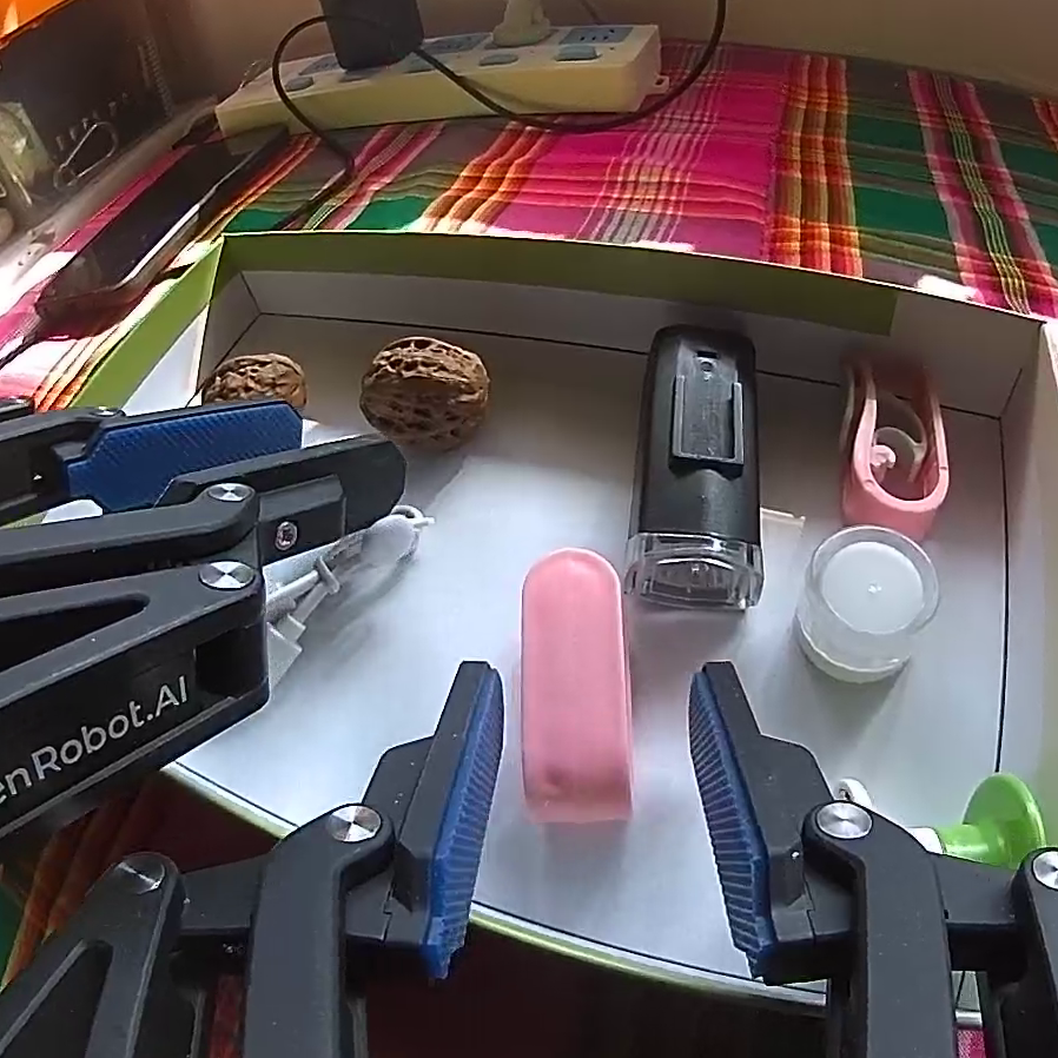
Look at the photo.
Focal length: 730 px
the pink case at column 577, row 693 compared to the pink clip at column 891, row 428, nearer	pink case
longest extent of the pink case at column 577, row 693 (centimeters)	4.8
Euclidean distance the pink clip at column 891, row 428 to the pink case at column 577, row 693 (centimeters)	9.0
